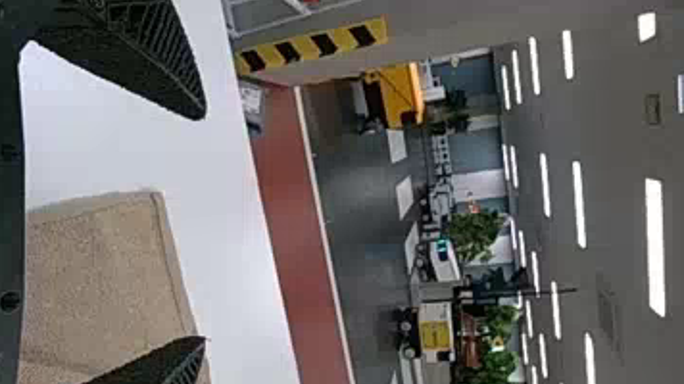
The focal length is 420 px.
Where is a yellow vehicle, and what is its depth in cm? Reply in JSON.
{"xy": [394, 95], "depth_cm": 445.2}
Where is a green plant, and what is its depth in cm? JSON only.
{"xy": [473, 225], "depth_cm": 949.4}
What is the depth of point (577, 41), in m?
5.35
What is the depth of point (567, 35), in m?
5.65
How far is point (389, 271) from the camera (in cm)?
543.6
